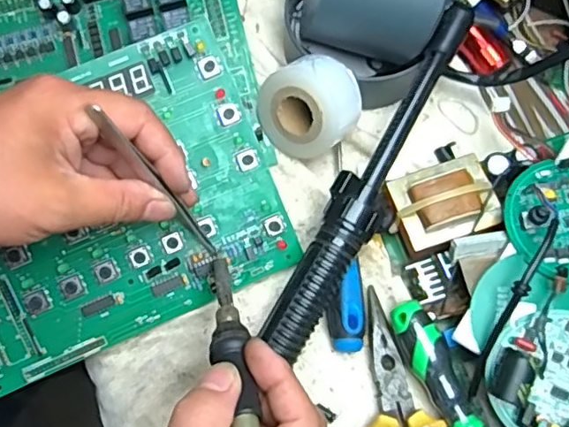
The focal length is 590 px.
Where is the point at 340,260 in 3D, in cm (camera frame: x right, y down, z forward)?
(3.2, 2.7, 35.0)

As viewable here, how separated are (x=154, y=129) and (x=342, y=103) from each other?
5.38 inches

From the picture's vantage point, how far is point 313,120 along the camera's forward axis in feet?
1.216

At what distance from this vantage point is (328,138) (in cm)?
37.9

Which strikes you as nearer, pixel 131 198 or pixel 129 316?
pixel 131 198

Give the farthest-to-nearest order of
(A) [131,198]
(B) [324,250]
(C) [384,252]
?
(C) [384,252] → (B) [324,250] → (A) [131,198]

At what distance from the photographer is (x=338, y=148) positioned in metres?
0.412

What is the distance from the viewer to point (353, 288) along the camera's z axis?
36.8 centimetres

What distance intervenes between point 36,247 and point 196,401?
0.151 metres

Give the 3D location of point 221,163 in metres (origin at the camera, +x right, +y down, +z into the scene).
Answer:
(-0.039, -0.030, 0.362)

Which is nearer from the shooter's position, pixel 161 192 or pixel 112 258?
pixel 161 192

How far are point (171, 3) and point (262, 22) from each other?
0.260 ft

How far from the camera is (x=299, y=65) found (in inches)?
14.47

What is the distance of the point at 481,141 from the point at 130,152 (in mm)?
241

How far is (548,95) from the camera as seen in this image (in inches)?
17.24

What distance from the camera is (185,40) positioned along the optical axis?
0.349 m

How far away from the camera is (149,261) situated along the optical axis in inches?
13.90

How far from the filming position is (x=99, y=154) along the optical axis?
31.3 centimetres

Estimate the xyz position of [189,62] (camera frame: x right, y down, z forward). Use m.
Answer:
(-0.057, -0.090, 0.352)

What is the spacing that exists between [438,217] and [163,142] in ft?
0.559

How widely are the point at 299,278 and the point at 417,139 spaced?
5.56 inches

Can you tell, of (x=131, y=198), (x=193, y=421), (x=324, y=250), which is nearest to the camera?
(x=193, y=421)

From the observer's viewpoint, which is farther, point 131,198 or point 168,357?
point 168,357
